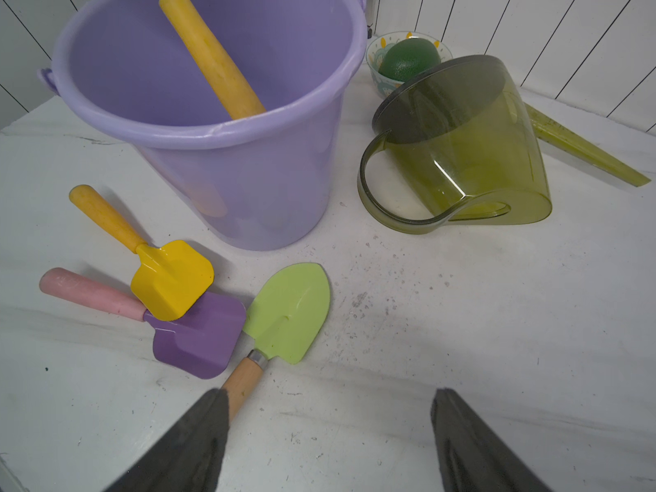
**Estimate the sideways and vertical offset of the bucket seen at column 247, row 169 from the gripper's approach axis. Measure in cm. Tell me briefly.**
Move 5.6 cm left and 4.9 cm up.

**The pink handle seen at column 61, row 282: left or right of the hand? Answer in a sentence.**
Relative to my fingers, the pink handle seen at column 61, row 282 is on my left.

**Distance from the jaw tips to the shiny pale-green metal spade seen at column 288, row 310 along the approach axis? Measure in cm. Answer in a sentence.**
In the pointing direction, the distance still to close between the jaws and the shiny pale-green metal spade seen at column 288, row 310 is 16.4 cm.

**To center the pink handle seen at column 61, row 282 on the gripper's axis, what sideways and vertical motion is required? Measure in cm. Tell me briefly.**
It's 26.2 cm left and 6.1 cm down.

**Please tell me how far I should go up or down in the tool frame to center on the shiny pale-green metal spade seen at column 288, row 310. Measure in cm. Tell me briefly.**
The gripper should go 9.4 cm down.

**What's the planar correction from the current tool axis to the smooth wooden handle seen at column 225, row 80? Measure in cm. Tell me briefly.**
Move 7.1 cm left and 9.8 cm up.

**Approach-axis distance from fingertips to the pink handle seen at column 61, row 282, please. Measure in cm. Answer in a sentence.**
Along the tool axis, the pink handle seen at column 61, row 282 sits beyond the tool tip by 15.9 cm.

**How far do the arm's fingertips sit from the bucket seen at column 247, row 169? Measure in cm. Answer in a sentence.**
Measured from the fingertips, the bucket seen at column 247, row 169 is 14.1 cm away.

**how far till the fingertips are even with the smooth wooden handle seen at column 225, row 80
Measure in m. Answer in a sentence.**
The along-axis distance from the fingertips to the smooth wooden handle seen at column 225, row 80 works out to 0.146 m.

